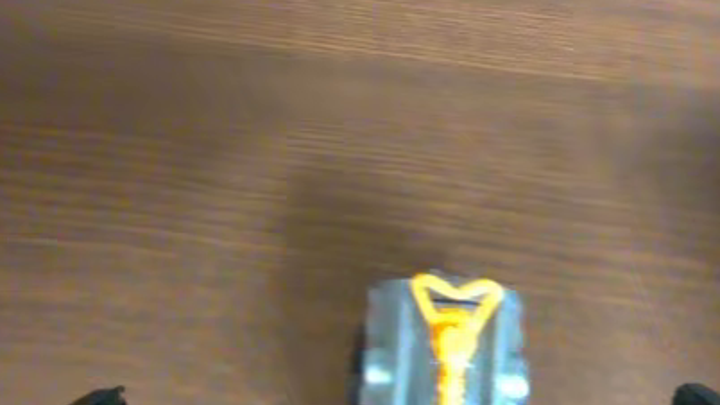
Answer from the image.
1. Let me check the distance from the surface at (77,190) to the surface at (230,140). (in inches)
Straight line: 2.8 in.
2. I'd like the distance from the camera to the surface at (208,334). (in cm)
Roughly 24.5 cm from the viewpoint.
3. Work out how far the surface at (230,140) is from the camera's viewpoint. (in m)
Close to 0.272 m.
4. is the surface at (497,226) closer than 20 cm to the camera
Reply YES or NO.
NO
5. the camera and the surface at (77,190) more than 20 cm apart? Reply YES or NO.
YES
